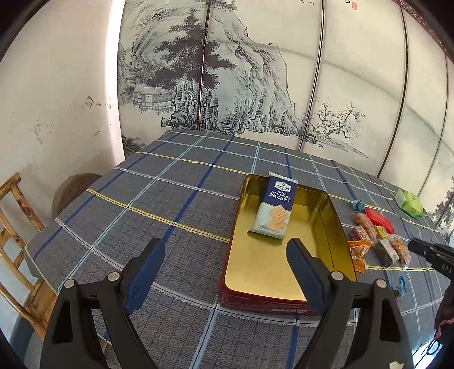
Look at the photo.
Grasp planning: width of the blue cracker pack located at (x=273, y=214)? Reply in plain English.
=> The physical width of the blue cracker pack located at (x=273, y=214) comes out to 5.3 cm.
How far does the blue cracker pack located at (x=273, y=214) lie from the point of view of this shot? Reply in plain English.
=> From the viewpoint of this photo, the blue cracker pack located at (x=273, y=214) is 28.2 cm away.
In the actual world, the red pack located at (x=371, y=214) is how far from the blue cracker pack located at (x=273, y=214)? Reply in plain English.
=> The actual distance between the red pack located at (x=371, y=214) and the blue cracker pack located at (x=273, y=214) is close to 30.5 cm.
